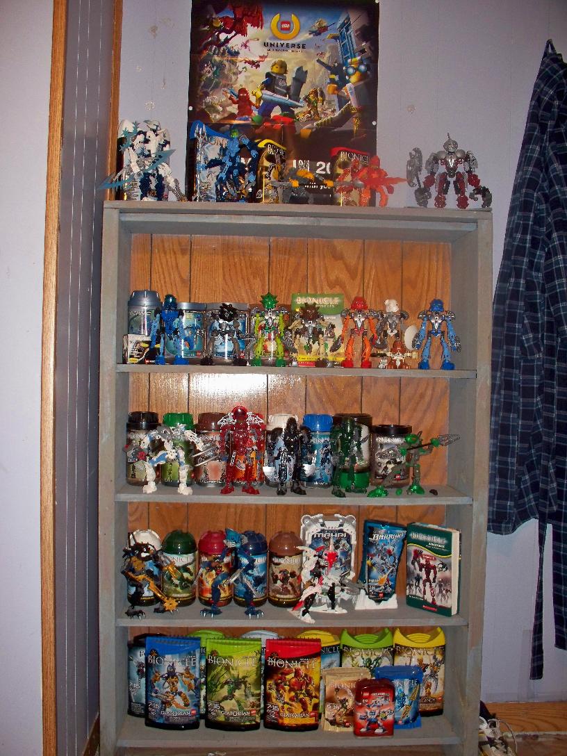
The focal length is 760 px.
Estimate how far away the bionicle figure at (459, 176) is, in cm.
182.1
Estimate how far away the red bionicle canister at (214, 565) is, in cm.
189.6
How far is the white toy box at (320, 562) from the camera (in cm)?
186.2
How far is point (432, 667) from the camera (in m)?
1.906
